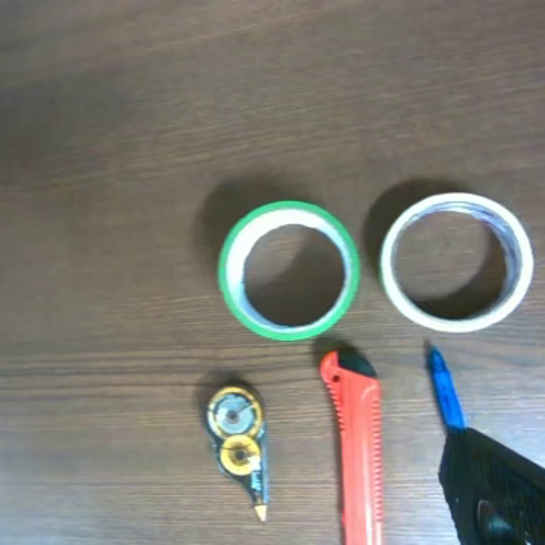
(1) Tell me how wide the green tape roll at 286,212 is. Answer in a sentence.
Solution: A gripper closing on the green tape roll at 286,212 needs an opening of about 88 millimeters.
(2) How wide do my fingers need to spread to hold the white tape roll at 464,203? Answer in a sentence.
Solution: In reality, the white tape roll at 464,203 is 93 millimeters wide.
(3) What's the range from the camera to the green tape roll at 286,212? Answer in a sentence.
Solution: In this image, the depth of the green tape roll at 286,212 is roughly 321 millimeters.
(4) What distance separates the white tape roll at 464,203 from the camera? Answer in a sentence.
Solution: From where the picture was taken, the white tape roll at 464,203 is about 322 millimeters away.
